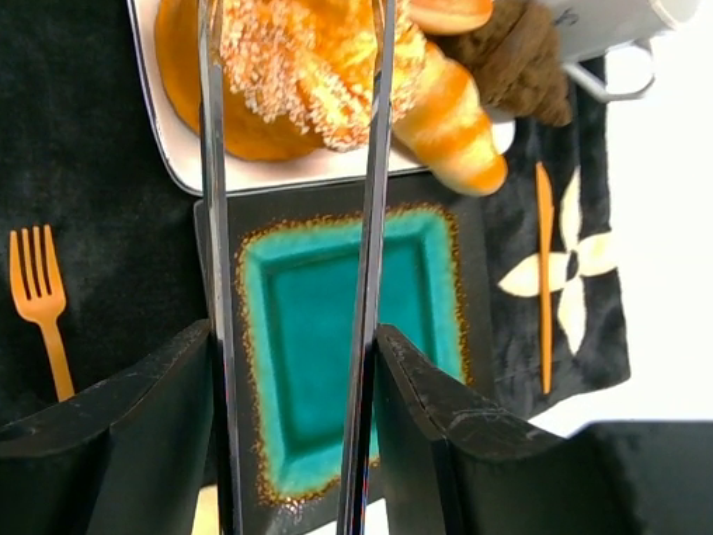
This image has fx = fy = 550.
Between the spot at pixel column 32, row 274 and the spot at pixel column 285, row 187, the one that lies farther from the camera is the spot at pixel column 285, row 187.
Judging by eye, the spot at pixel column 468, row 372 is forty-one centimetres from the camera.
When the spot at pixel column 403, row 427 and the spot at pixel column 254, row 507 are compared by distance to the camera, the closer is the spot at pixel column 403, row 427.
Straight-line distance, the spot at pixel column 465, row 3 to the spot at pixel column 403, row 427: twenty-eight centimetres.
The range offset of the spot at pixel column 465, row 3 beyond the spot at pixel column 11, row 347 is six centimetres.
